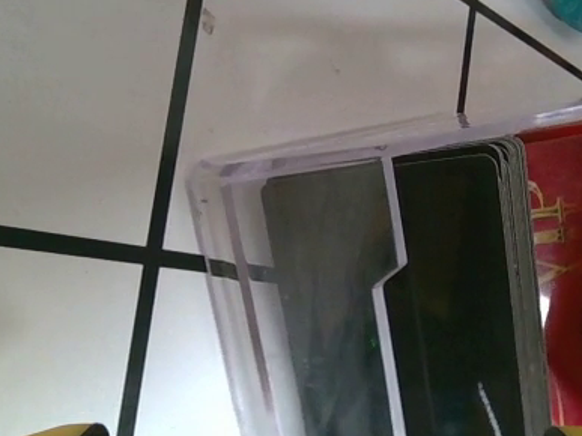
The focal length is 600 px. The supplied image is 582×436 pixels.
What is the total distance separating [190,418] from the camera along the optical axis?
5.47 inches

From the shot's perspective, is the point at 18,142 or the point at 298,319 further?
the point at 298,319

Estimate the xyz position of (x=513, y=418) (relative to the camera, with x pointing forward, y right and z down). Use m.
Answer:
(0.122, 0.047, 0.042)

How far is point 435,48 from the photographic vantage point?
19.0 cm

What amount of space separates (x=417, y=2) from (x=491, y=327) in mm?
110

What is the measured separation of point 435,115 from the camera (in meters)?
0.190

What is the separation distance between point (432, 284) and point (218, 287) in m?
0.051

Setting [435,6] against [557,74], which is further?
[557,74]

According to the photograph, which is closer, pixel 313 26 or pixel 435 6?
pixel 313 26

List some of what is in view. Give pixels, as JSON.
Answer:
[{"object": "clear plastic tray", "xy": [247, 370]}]

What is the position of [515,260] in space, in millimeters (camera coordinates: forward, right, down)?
(117, 45, 9)

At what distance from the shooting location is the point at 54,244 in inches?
4.76

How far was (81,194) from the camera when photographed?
0.124m

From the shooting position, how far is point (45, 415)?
0.394ft

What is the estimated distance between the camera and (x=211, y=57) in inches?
5.57

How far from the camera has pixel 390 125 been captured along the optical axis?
178 millimetres

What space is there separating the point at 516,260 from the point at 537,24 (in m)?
0.144

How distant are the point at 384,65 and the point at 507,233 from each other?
0.078 meters
